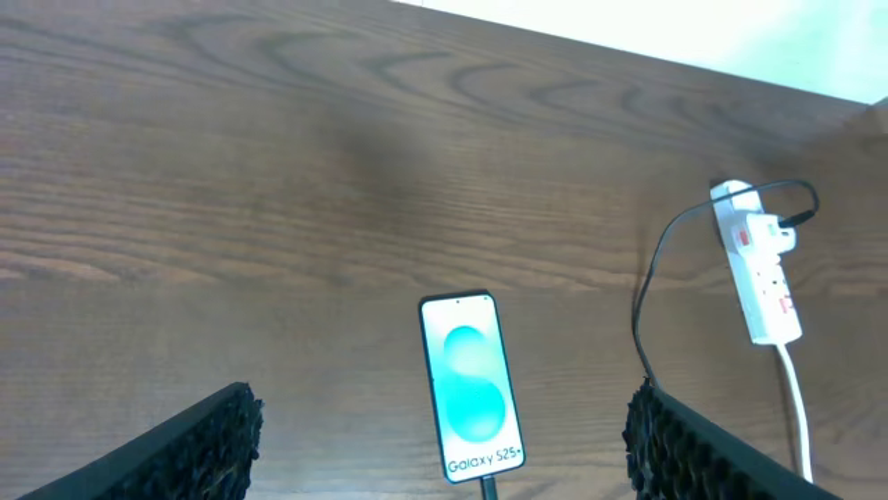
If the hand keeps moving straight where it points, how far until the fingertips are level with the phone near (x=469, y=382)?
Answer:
Looking down the gripper's axis, the fingertips are behind the phone near (x=469, y=382) by 0.241 meters.
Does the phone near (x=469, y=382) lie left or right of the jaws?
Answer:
Relative to my fingers, the phone near (x=469, y=382) is on my right.
